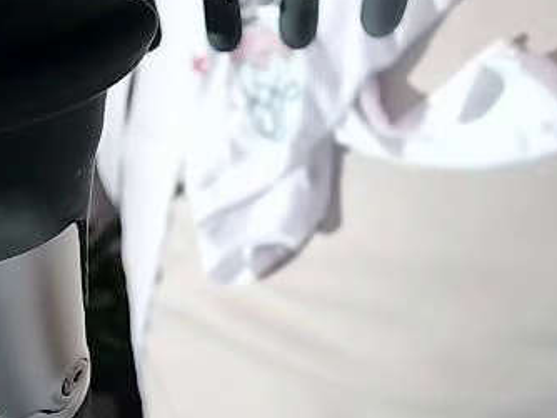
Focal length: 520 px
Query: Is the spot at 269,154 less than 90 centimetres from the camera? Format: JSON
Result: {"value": true}
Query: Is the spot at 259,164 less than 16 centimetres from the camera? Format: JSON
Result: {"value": false}
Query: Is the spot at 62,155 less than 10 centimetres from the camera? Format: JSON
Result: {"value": true}
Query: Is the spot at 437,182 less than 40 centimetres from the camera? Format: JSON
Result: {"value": true}
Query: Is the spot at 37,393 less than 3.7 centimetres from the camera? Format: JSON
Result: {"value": false}
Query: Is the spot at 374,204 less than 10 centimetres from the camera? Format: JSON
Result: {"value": false}
